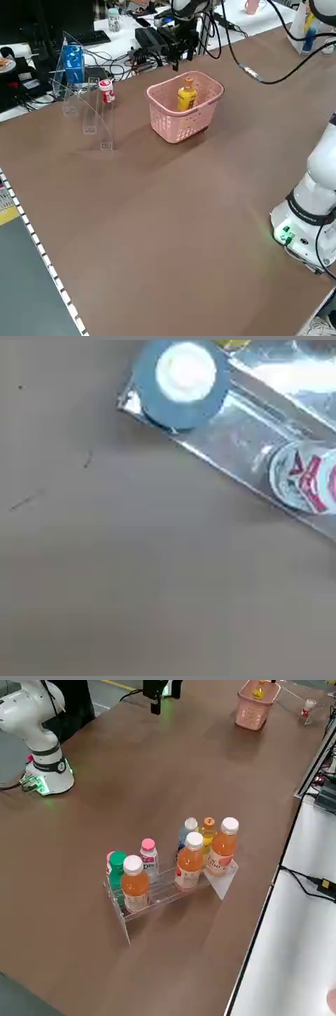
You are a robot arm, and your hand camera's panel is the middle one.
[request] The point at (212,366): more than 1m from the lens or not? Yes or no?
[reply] No
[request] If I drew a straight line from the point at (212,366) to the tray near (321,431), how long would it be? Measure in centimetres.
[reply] Around 19.4cm
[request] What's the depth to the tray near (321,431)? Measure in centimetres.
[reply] Around 60.1cm
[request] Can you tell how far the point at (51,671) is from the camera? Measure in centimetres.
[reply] Around 67.8cm
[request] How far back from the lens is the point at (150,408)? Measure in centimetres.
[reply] Around 48.3cm
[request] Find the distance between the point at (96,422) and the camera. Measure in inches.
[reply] Around 25.8in
